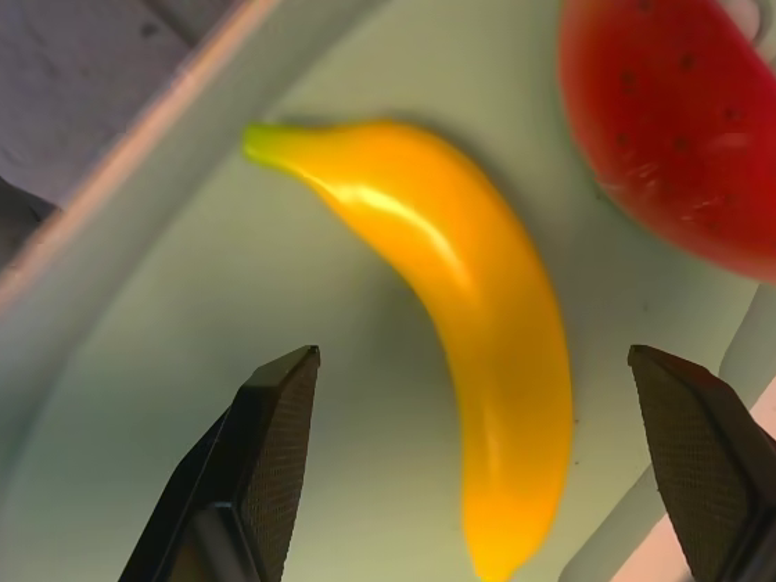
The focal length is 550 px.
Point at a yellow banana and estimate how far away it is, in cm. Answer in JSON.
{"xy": [419, 201], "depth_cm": 15.0}
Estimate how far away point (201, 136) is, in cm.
14.3
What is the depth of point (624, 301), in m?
0.187
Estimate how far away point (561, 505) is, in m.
0.202
